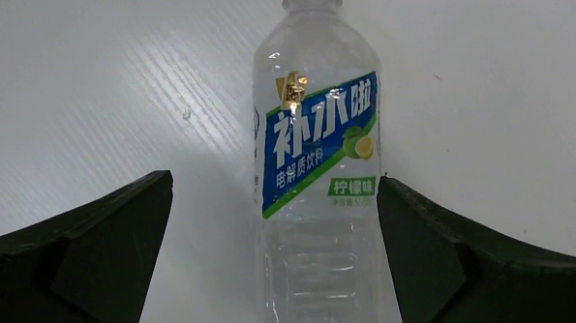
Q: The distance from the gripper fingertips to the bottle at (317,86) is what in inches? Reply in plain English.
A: I estimate 2.0 inches.
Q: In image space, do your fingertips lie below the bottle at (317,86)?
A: Yes.
